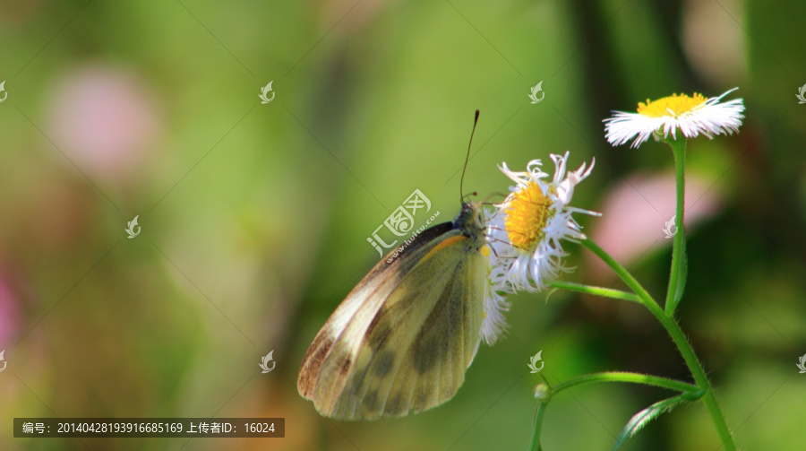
The blurred pink flower located at (646, 216) — how long is it? No need to be exact.
2cm
For the log: distance between the blurred pink flower located at (646, 216) and the white daisy flower located at (534, 227)? No need to be exact.
3cm
How long is the butterfly located at (405, 326), measured along its longest visible side? No need to be exact.
4cm
From the camera, how far is the white daisy flower located at (534, 227)? No need to be exact.
9cm
